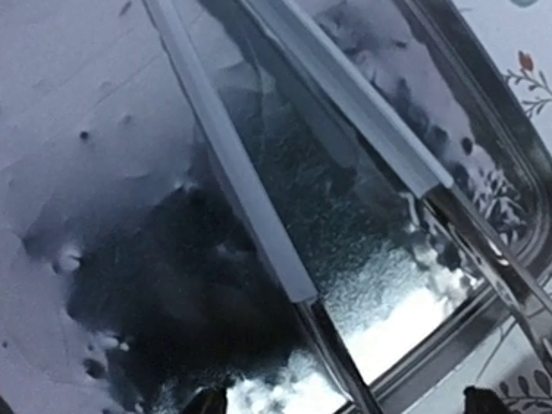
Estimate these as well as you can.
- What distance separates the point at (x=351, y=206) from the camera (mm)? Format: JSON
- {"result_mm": 138}
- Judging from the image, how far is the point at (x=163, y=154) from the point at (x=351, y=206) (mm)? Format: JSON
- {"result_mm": 54}
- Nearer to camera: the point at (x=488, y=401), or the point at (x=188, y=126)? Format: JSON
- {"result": "point at (x=488, y=401)"}
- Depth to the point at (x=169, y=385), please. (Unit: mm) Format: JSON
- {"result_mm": 130}
